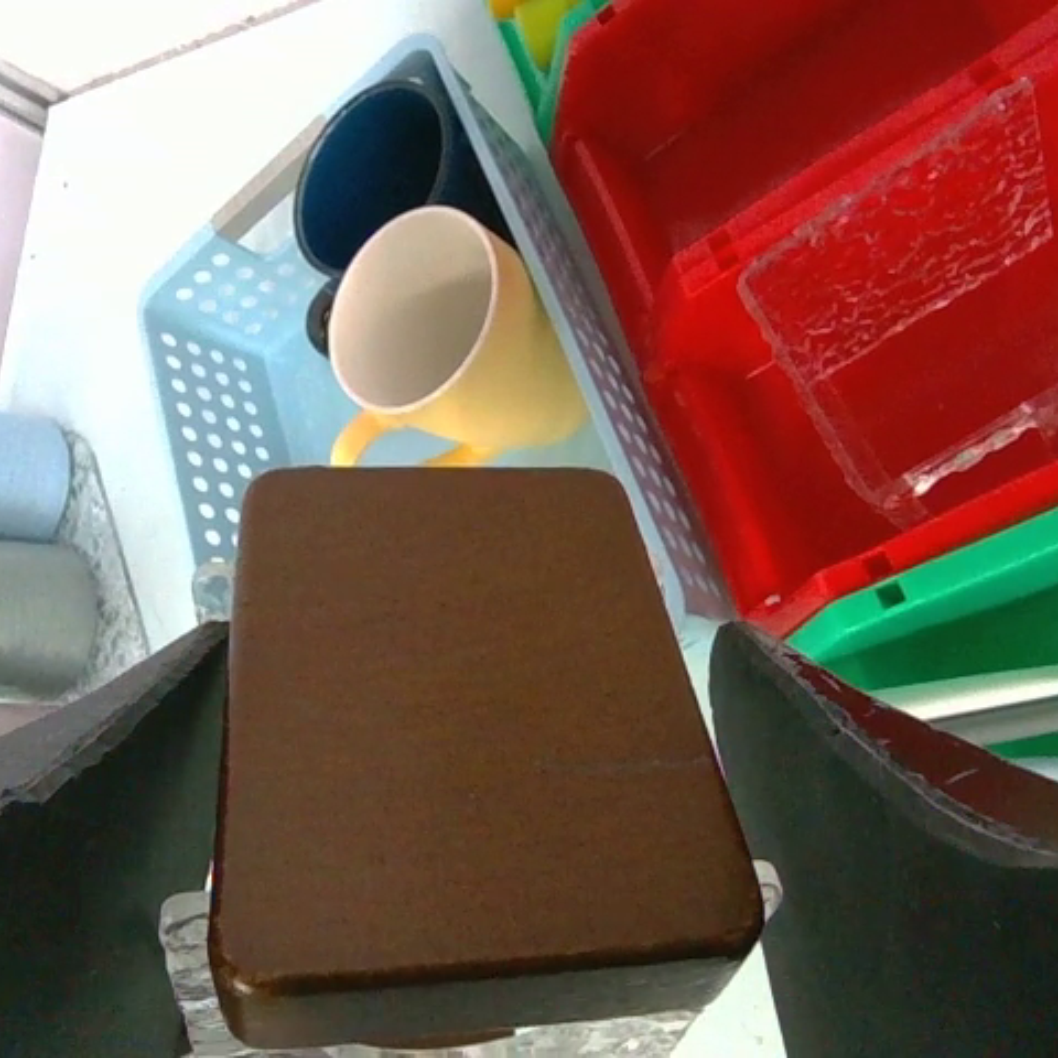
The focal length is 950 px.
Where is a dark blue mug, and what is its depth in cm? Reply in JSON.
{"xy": [391, 164], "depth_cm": 44.0}
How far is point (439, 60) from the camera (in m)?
0.391
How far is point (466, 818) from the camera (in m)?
0.100
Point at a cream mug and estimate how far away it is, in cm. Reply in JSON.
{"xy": [474, 362], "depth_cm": 33.6}
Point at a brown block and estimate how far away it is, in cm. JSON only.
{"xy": [481, 865], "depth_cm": 9.7}
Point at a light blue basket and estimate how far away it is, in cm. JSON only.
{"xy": [254, 402], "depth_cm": 52.2}
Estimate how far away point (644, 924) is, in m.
0.094
